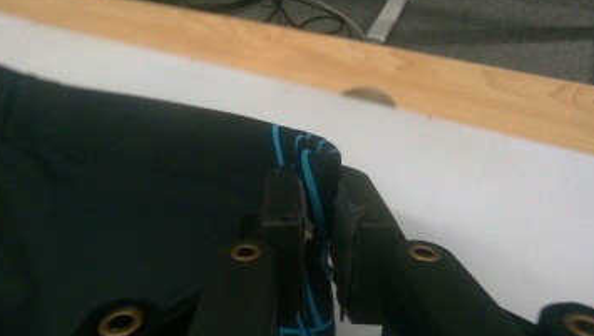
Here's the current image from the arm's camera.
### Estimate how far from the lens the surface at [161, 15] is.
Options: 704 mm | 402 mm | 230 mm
402 mm

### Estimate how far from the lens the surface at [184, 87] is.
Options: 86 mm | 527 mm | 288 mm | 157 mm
288 mm

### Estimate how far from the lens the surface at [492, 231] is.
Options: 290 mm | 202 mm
202 mm

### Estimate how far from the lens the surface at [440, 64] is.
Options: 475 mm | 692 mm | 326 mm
326 mm

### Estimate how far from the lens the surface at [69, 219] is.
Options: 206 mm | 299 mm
206 mm

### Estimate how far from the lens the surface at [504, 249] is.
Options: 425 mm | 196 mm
196 mm

